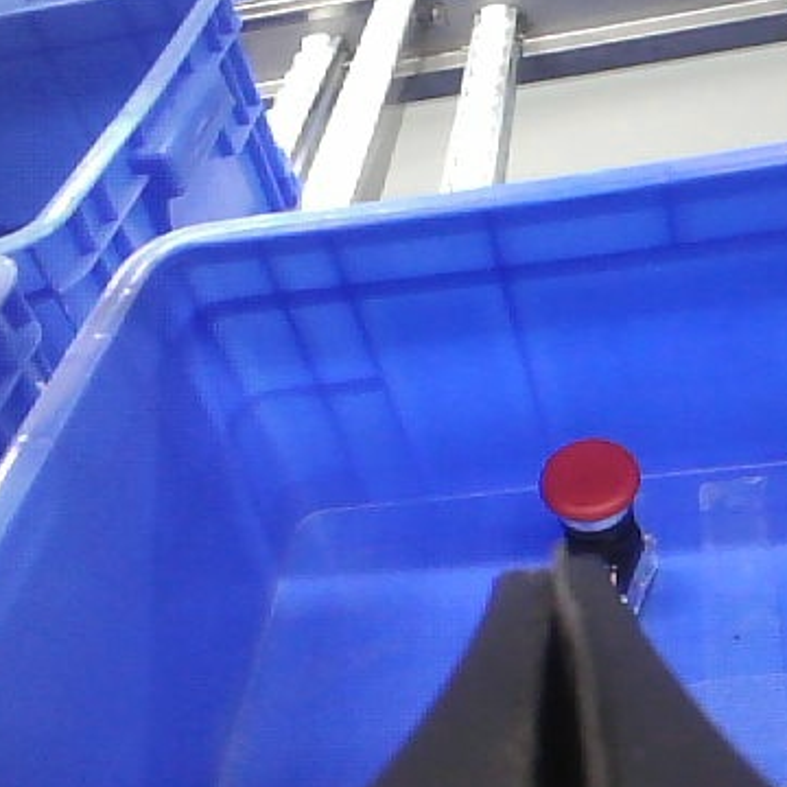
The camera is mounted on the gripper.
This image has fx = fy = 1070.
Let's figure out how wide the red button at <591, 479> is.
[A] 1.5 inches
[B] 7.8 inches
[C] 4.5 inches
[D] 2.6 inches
[A]
